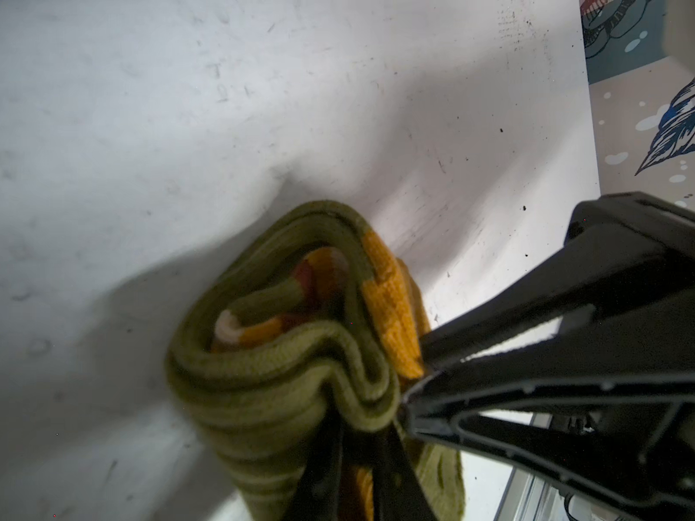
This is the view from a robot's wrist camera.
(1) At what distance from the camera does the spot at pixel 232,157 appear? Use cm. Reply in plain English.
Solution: The estimated depth of the spot at pixel 232,157 from the camera is 8.5 centimeters.
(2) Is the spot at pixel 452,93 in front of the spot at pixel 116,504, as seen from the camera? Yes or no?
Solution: No
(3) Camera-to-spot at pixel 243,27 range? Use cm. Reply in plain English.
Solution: Looking through the camera, the spot at pixel 243,27 is about 8.6 centimeters away.
